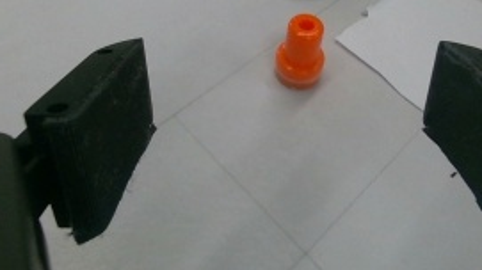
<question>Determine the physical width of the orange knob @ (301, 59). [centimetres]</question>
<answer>2.3 centimetres</answer>
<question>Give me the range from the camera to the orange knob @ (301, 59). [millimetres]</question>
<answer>192 millimetres</answer>
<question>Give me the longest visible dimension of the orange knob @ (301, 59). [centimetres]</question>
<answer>3.8 centimetres</answer>
